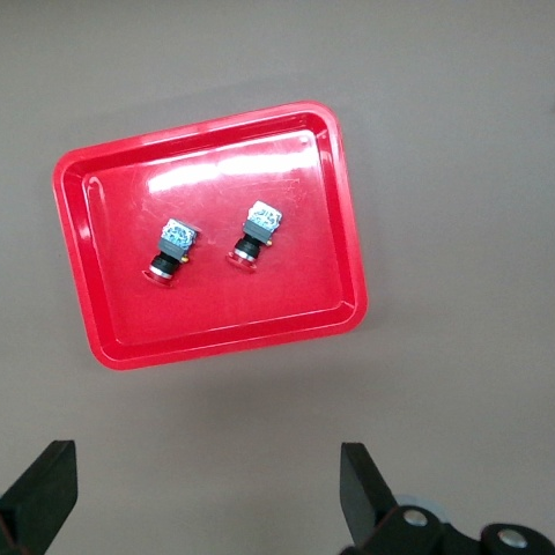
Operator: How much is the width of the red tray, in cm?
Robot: roughly 32.8 cm
